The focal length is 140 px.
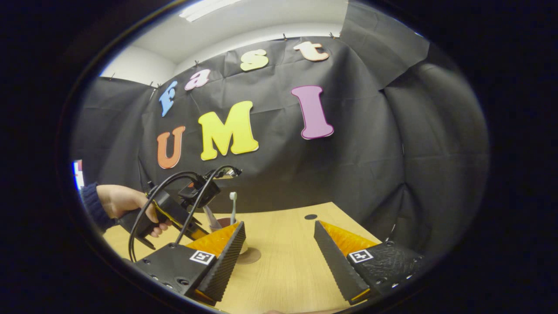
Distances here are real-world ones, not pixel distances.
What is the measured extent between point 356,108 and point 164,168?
1310mm

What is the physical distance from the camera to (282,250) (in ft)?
1.066

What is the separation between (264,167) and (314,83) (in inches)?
22.64

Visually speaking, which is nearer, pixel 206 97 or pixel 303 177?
pixel 303 177

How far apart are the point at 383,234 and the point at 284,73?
1290 millimetres

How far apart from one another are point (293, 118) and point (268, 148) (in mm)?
208

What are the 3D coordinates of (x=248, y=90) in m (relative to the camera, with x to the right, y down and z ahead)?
(-0.191, -0.478, 0.723)

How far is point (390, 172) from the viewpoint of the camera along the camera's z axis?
1.848ft

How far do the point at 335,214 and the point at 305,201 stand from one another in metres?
0.200

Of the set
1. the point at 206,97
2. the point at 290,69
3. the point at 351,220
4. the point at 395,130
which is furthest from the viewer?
the point at 206,97

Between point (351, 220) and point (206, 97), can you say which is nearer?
point (351, 220)

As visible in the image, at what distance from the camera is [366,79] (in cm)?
56.2

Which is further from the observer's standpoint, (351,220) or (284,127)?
(284,127)

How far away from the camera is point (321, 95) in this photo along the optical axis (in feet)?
2.000

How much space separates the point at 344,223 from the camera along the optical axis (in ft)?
1.352

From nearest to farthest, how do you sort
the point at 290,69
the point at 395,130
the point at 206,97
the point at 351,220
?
1. the point at 351,220
2. the point at 395,130
3. the point at 290,69
4. the point at 206,97

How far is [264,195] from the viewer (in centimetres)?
68.8

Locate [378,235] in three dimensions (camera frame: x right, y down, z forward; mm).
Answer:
(612, 528, 580)

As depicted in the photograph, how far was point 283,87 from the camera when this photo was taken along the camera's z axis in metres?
0.681

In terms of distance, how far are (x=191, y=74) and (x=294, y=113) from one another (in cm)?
106.1

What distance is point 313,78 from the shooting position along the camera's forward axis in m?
0.633

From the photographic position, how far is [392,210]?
56.2 cm

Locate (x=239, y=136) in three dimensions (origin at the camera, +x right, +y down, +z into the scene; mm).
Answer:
(-211, -144, 703)
